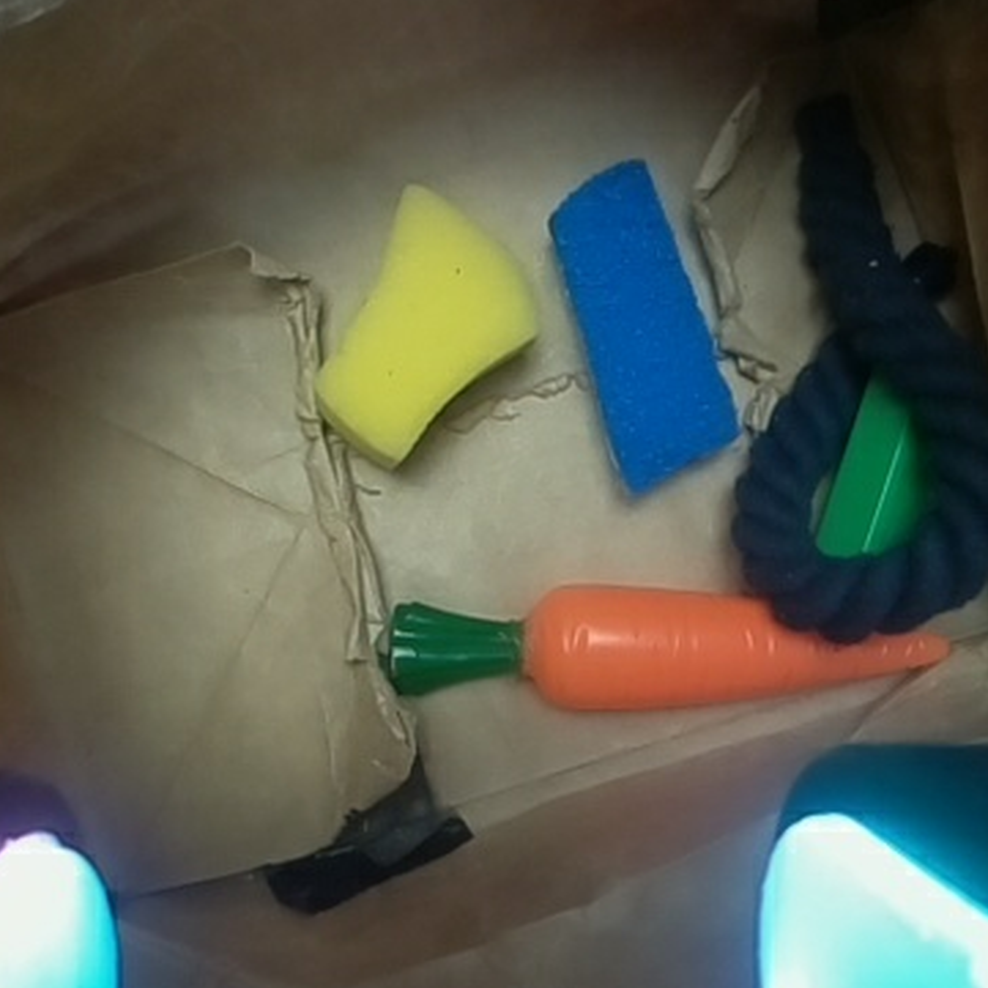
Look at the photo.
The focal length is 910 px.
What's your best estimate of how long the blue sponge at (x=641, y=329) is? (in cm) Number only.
6.9
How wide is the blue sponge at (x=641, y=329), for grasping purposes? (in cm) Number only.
2.7
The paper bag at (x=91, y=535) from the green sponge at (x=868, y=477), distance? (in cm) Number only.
18.4
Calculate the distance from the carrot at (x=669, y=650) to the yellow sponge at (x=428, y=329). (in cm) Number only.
8.9
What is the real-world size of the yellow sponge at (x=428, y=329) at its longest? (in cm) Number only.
5.6
